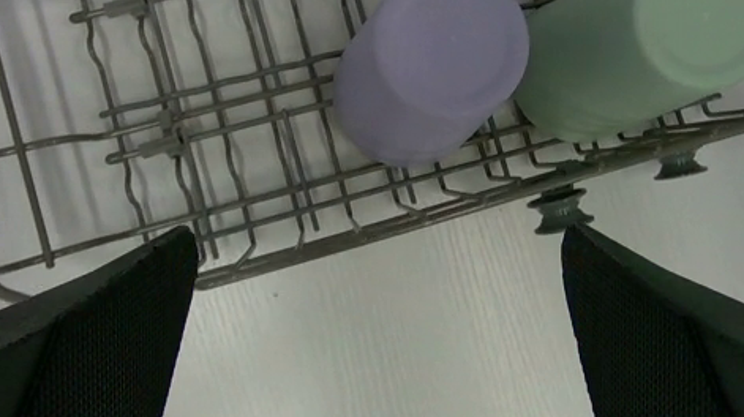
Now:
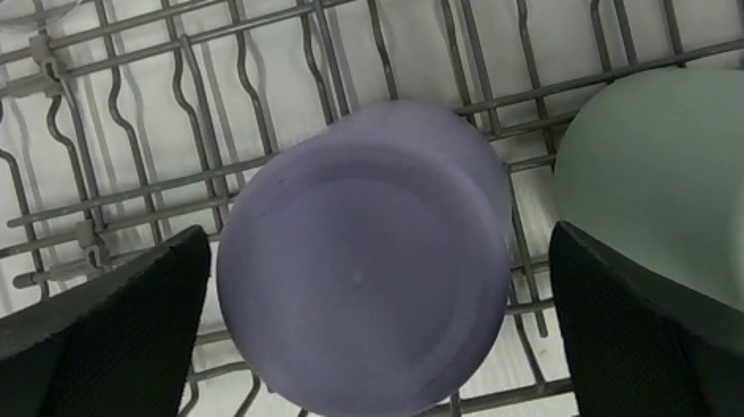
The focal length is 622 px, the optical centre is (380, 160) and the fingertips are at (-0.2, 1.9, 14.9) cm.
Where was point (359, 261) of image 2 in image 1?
[454, 31]
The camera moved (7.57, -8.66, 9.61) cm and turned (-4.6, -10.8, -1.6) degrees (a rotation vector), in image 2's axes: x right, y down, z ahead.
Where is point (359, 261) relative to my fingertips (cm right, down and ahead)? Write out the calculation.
Match in image 1: (454, 31)
Lens distortion: small
With the camera's turn undone = (454, 31) rotated by (4.6, 10.8, 1.6) degrees = (585, -25)
Disparity in y = -25 - 261 = -286 px
Pixels from centre = -25 - 160 = -185 px
Depth = (focal length * move down - pixels from centre * move ahead) / disparity = (622 * (-8.66) - (-185) * 9.61) / (-286) = (-5386.52 - (-1777.85)) / (-286) = -3608.67 / (-286) = 12.6 cm
Right of the camera = (x - centre x) * depth / focal length = (359 - 380) * 12.6 / 622 = -0.4 cm
Down from the camera = (y - centre y) * depth / focal length = (261 - 160) * 12.6 / 622 = 2.0 cm
Offset = (right, down, depth) - fingertips = (-0.4, 2.0, 12.6) - (-0.2, 1.9, 14.9) = (-0.2, 0.1, -2.3) cm
Would the fingertips close on that exact spot? maybe
